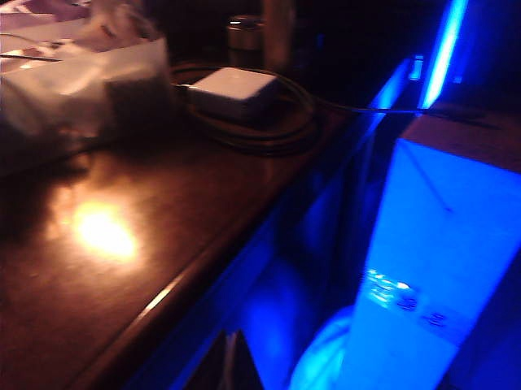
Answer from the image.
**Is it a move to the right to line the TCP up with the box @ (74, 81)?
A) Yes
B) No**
B) No

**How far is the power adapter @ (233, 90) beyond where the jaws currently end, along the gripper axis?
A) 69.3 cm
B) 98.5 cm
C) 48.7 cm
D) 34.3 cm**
D) 34.3 cm

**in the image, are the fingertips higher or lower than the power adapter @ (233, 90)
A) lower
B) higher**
A) lower

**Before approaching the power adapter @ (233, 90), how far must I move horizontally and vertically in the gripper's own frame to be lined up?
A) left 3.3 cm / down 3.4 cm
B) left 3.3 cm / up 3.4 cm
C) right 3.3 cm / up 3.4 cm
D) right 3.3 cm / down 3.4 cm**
A) left 3.3 cm / down 3.4 cm

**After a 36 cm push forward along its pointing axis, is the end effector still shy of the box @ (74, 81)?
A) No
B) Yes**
A) No

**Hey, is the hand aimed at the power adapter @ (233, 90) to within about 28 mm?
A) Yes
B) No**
B) No

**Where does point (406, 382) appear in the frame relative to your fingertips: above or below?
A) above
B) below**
B) below

